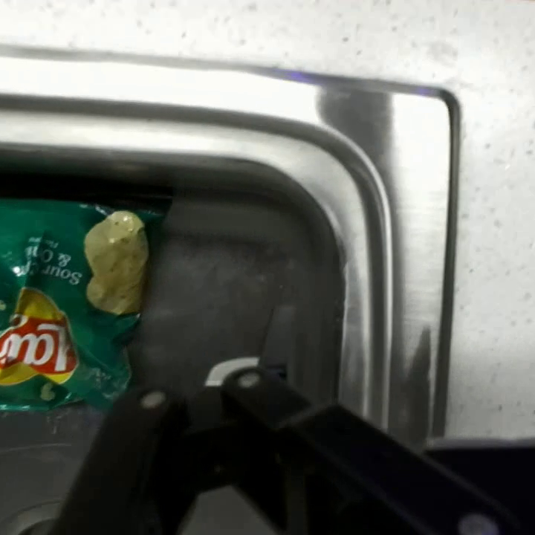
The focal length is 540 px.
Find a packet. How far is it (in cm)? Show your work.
Position in the image: (59, 250)
Edges: (18, 409), (61, 200)
Apparent size = √((61 − 18)² + (409 − 200)²) = 213 px
Actual size ≈ 12.3 cm
Distance from the camera = focal length × actual size ÷ apparent size = 540 × 12.3 ÷ 213 = 31.2 cm
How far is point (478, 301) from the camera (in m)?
0.254
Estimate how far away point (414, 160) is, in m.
0.244
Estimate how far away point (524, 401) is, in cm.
25.9
